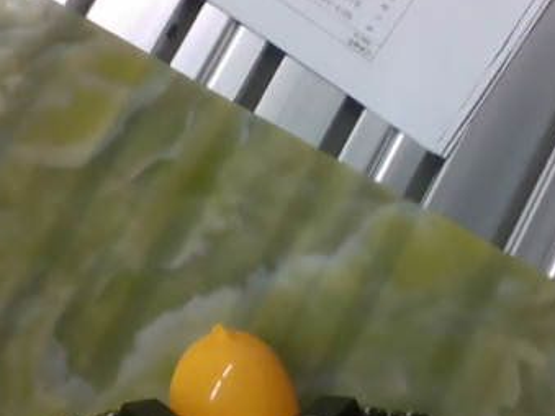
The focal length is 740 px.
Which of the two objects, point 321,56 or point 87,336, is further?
point 321,56

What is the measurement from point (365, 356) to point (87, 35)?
0.171 m

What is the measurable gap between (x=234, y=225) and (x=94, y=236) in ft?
0.184

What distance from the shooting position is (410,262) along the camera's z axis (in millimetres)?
300

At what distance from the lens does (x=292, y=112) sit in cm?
30.5

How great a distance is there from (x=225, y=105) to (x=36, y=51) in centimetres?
7.9

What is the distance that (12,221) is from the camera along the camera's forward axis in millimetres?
289

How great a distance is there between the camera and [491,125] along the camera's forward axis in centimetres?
31.0

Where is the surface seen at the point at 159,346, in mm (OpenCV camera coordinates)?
(-46, 54, 288)

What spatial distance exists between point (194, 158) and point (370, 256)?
0.268 ft

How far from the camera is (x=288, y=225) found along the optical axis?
29.8 cm

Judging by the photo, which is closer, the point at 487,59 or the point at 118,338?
the point at 118,338

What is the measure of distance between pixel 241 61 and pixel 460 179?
0.337 ft

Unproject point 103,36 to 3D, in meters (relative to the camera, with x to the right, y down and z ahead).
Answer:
(-0.071, -0.070, 0.301)

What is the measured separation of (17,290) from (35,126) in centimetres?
6.5

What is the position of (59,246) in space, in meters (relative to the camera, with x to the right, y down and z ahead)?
(-0.086, 0.015, 0.289)

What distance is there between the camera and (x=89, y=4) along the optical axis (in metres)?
0.303

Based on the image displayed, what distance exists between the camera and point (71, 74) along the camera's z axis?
0.976 feet

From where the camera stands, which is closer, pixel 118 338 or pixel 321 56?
pixel 118 338

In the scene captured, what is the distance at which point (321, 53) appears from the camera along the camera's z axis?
0.308 m

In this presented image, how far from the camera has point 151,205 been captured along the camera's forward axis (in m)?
0.294
